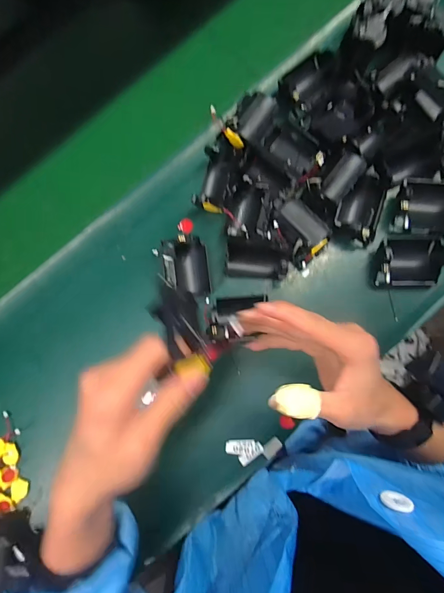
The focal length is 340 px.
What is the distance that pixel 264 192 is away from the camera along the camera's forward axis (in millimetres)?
420

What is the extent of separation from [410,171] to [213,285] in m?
0.283

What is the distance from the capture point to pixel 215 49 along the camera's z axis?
1.616ft

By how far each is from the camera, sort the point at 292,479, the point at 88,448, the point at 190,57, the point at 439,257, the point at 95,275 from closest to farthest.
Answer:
the point at 88,448 → the point at 292,479 → the point at 439,257 → the point at 95,275 → the point at 190,57

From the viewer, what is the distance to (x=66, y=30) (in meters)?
0.509

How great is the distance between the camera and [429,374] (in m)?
0.312

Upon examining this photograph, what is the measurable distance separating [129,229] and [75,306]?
0.398 feet

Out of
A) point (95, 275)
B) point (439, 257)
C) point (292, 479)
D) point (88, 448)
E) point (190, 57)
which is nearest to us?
point (88, 448)

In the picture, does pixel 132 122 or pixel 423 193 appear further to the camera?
pixel 132 122

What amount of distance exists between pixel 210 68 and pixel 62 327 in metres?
0.417

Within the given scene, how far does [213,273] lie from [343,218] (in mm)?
171

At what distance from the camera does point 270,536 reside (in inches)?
12.76

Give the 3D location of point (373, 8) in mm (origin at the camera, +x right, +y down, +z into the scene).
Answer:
(169, -321, 385)

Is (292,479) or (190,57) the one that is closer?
(292,479)

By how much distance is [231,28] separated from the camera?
0.490 metres

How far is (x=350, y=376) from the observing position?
0.276 metres

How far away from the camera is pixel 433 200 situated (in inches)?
17.21

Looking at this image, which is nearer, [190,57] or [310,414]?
[310,414]

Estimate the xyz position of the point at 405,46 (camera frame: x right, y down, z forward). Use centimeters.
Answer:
(22.2, -30.4, 41.8)

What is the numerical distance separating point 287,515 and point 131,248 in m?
0.349

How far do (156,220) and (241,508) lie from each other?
0.370 meters

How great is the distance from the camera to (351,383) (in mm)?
275

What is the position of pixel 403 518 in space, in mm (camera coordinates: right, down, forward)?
(114, 140, 217)
